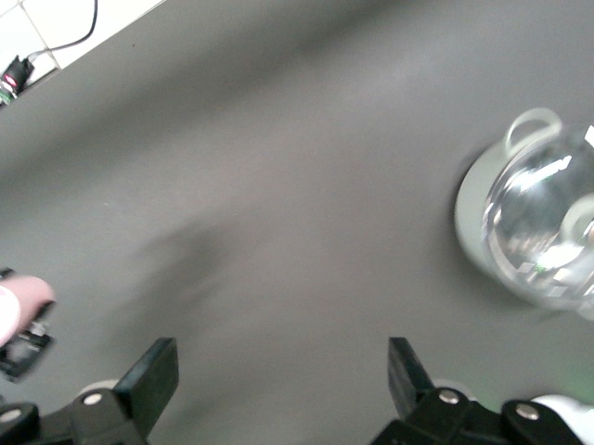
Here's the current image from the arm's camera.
the spot at pixel (471, 156) further from lens than the spot at pixel (273, 387)
(yes/no)
=> No.
the spot at pixel (55, 220) further from lens than the spot at pixel (506, 222)
(yes/no)
=> Yes.
Please estimate how far the spot at pixel (471, 156) lies from the spot at pixel (330, 226). (Unit: centimetres) Digits only.
=> 26.0
Let me know the depth of the spot at pixel (111, 111). (Unit: centimetres) Digits only.
=> 63.5
